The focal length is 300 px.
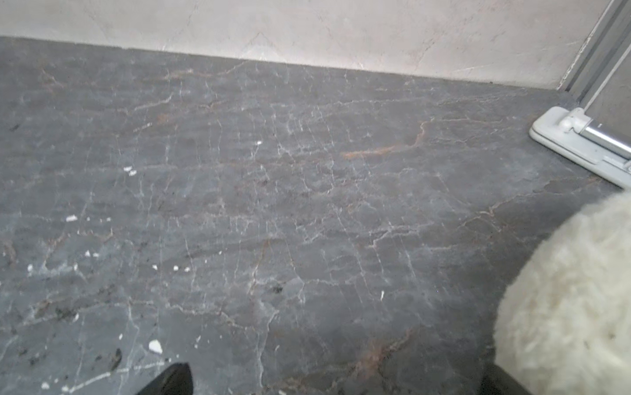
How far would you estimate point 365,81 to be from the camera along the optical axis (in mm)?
366

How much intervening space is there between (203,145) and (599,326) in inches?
11.33

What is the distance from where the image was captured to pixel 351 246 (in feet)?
0.689

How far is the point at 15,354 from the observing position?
0.559ft

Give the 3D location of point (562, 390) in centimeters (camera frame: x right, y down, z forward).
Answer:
(8.1, 5.9, 8.7)

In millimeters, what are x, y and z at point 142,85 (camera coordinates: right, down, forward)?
(-187, -113, 349)

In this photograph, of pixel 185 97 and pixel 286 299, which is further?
pixel 185 97

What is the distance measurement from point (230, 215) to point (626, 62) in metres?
0.488

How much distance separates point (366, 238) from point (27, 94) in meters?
0.371

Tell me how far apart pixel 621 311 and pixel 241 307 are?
6.92 inches

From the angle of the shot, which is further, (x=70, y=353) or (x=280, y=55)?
(x=280, y=55)

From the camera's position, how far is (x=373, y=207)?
232mm

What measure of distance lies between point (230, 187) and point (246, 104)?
11.8 centimetres

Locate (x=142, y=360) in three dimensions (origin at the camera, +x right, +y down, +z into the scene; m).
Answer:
(-0.091, 0.081, 0.166)

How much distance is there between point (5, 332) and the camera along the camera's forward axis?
17.8cm

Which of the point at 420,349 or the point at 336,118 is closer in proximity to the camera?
the point at 420,349

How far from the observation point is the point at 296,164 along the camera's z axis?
26.7 cm

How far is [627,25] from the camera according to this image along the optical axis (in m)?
0.327

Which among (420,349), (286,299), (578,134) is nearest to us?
(420,349)

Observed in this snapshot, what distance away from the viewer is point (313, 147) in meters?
0.282

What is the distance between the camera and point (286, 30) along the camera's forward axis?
40.4cm

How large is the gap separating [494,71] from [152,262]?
461mm

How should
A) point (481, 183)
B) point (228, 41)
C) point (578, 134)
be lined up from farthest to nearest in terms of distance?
point (228, 41) → point (578, 134) → point (481, 183)
